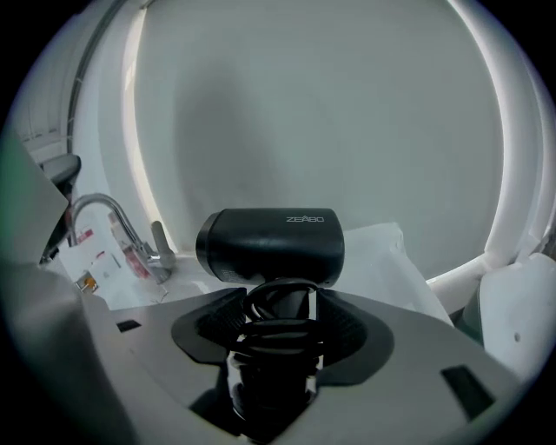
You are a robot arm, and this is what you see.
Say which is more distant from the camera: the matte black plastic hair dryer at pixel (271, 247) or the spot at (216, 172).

Of the matte black plastic hair dryer at pixel (271, 247) and the spot at (216, 172), the one farther from the camera is the spot at (216, 172).

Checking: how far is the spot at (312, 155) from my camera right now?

The z-distance from the camera to the spot at (312, 155) is 29.1 centimeters.

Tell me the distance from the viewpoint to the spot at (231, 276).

The distance from the camera to the spot at (231, 276) is 10.7 centimeters.

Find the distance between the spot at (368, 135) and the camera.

The spot at (368, 135) has a depth from the camera of 24.7 centimeters.

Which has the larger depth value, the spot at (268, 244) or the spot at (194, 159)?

From the camera's viewpoint, the farther of the spot at (268, 244) and the spot at (194, 159) is the spot at (194, 159).

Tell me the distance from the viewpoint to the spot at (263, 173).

From the viewpoint of this photo, the spot at (263, 173) is 32.4 centimeters away.

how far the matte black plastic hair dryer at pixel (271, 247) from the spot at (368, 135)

As the crow flies, the matte black plastic hair dryer at pixel (271, 247) to the spot at (368, 135) is 35.1 centimeters.

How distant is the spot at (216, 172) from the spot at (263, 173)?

distance from the spot at (263, 173) to the spot at (216, 172) is roughly 14.1 centimeters

